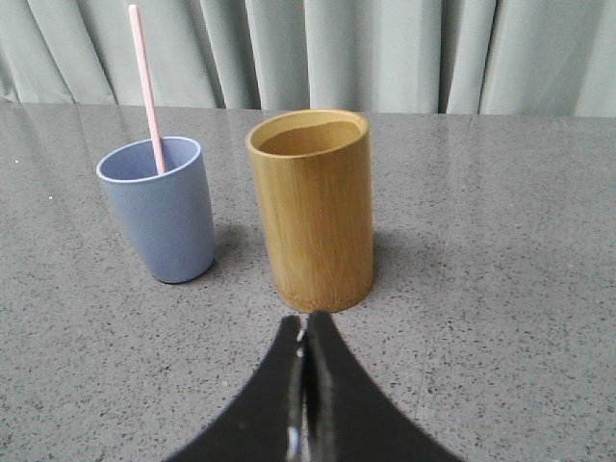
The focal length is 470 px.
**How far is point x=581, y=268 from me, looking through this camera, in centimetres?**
36 cm or so.

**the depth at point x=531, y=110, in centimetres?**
Looks like 63 cm.

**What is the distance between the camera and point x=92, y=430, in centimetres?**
I'd say 29 cm.

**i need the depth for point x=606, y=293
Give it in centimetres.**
Looks like 34 cm.

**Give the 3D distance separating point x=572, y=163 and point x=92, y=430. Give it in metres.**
They're about 0.50 m apart.

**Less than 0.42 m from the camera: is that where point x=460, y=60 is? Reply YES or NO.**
NO

